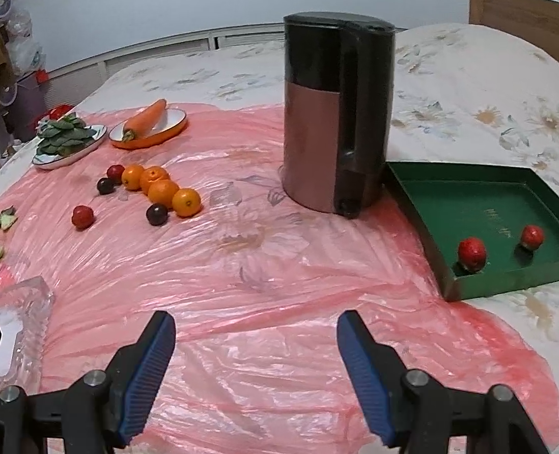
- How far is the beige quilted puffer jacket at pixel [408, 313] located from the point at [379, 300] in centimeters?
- I can't find the beige quilted puffer jacket in this picture.
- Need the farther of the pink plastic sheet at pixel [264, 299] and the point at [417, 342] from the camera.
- The pink plastic sheet at pixel [264, 299]
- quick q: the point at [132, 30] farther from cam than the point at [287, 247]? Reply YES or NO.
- YES
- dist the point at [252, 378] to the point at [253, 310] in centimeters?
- Roughly 6.5 centimeters
